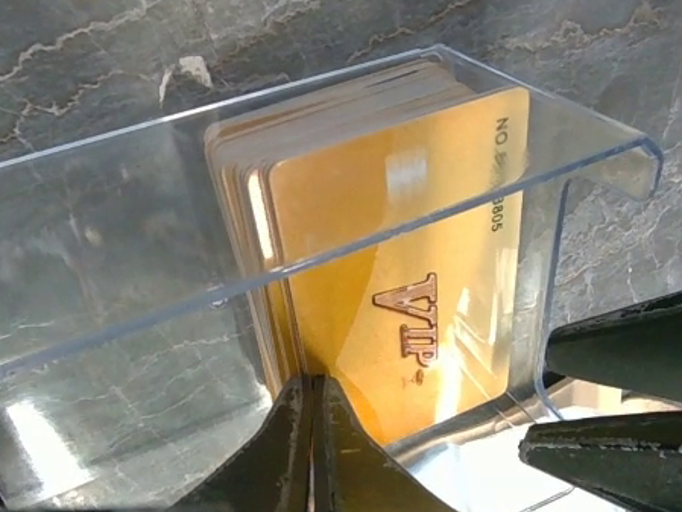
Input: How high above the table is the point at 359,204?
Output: Its height is 3.3 centimetres.
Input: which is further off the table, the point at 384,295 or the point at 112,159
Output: It's the point at 384,295.
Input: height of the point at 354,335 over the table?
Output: It's 3.4 centimetres up.
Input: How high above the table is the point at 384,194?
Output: It's 3.3 centimetres up.
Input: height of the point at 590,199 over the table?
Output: Its height is 0.0 centimetres.
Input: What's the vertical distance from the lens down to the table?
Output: It's 13.3 centimetres up.
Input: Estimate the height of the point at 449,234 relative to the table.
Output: It's 3.4 centimetres up.
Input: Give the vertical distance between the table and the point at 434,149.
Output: Its height is 3.2 centimetres.
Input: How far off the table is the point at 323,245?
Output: It's 3.3 centimetres up.
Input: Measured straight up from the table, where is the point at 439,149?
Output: It's 3.2 centimetres up.
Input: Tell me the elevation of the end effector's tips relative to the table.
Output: The tips are 3.2 centimetres up.
